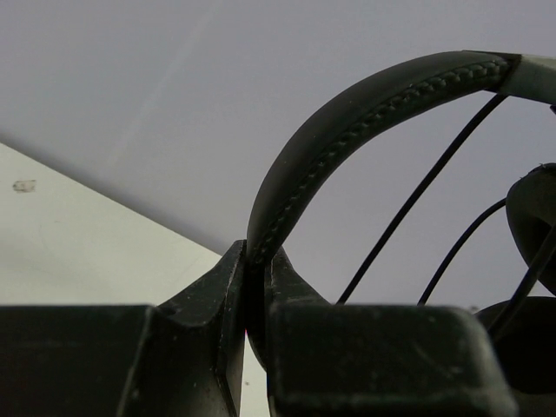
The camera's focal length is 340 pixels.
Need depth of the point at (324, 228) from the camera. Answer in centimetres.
about 62.2cm
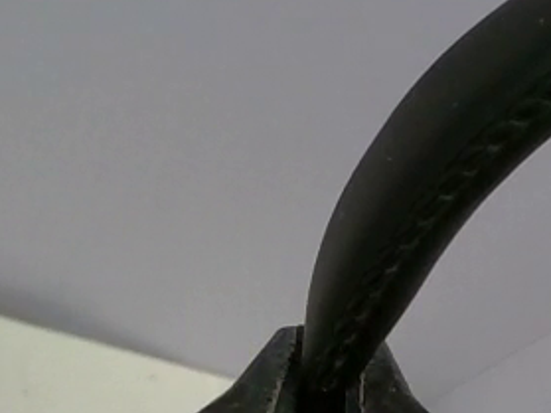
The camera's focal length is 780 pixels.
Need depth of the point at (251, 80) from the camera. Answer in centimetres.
about 55.6cm
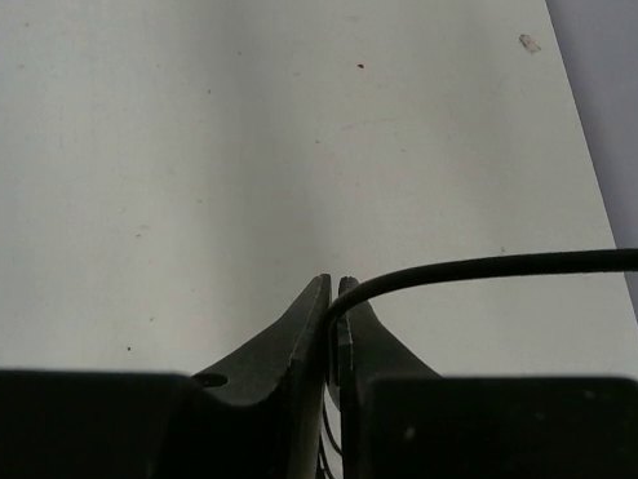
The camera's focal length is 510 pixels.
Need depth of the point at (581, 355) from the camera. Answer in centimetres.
about 49.8cm
